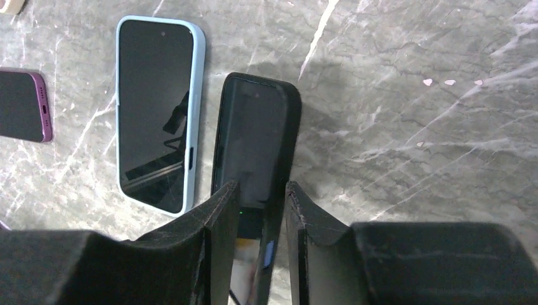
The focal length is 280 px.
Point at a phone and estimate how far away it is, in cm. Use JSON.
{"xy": [159, 44], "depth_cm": 19.8}
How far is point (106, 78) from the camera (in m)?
0.240
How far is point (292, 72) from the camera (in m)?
0.180
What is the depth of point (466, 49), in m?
0.144
